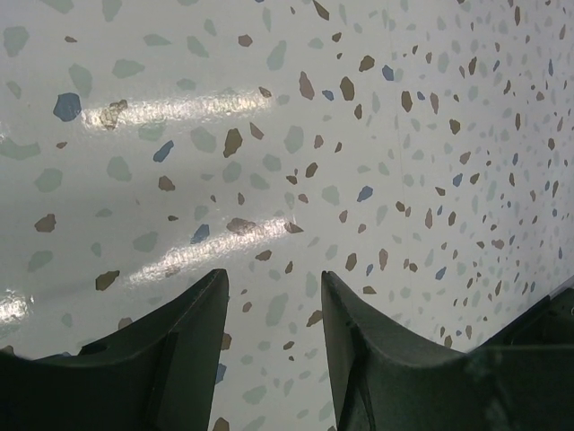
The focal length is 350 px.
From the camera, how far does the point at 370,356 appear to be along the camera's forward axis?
0.065 meters

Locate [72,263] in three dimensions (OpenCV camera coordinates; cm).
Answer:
(-12.5, 2.5, 19.6)

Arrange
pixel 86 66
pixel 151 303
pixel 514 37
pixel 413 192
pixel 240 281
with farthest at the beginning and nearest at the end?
pixel 514 37 → pixel 413 192 → pixel 240 281 → pixel 151 303 → pixel 86 66

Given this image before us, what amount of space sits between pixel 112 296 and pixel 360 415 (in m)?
0.185

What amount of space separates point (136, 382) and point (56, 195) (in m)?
0.170

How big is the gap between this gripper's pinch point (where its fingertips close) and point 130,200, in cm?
11.2

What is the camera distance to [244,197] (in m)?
0.247

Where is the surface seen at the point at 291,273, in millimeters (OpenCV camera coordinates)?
(-1, 43, 276)

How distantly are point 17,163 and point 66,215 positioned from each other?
0.034 m

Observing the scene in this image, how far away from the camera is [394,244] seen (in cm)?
33.3

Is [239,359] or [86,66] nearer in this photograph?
[86,66]

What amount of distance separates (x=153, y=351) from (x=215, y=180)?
0.175m

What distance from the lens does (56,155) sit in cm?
18.6

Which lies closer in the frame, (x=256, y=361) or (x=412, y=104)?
(x=256, y=361)

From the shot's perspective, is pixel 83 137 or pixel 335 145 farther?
pixel 335 145

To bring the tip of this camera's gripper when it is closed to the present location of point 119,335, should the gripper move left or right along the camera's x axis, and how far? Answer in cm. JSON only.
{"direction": "left", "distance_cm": 3.2}

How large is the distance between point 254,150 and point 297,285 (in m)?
0.111

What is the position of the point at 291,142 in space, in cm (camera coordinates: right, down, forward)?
(-0.1, -5.7, 26.1)

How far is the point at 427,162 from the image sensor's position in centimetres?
34.5

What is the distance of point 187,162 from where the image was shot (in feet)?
0.732

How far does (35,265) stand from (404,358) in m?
0.202

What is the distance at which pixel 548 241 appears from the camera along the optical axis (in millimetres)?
510

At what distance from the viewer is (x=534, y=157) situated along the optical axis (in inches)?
18.03

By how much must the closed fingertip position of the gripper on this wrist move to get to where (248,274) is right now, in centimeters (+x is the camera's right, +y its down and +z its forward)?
(-2.4, 1.6, 10.7)

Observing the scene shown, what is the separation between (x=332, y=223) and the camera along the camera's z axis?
0.291 meters

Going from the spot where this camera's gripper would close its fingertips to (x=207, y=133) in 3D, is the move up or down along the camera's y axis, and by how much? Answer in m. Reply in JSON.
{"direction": "up", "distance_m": 0.080}

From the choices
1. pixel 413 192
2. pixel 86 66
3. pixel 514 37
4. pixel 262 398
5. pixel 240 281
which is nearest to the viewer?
pixel 86 66
